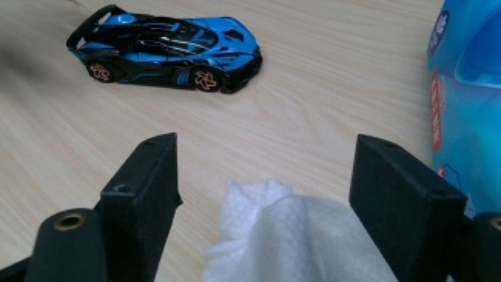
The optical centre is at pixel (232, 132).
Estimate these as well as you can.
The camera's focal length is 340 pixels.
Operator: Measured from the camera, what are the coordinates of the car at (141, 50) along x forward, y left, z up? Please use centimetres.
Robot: (25.5, 6.9, 6.3)
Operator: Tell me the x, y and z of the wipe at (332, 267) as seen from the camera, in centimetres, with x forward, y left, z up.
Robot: (14.7, -4.4, -5.9)
